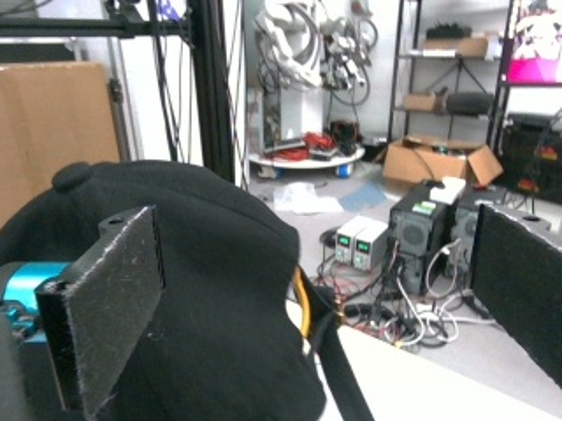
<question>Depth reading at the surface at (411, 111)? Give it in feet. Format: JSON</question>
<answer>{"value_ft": 9.8}</answer>
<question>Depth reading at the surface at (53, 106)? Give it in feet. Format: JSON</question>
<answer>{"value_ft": 4.9}</answer>
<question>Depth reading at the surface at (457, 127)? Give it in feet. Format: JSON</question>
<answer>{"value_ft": 9.7}</answer>
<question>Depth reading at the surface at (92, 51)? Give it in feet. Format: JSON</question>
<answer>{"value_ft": 5.6}</answer>
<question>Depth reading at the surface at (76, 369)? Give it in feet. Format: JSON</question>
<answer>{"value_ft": 0.2}</answer>
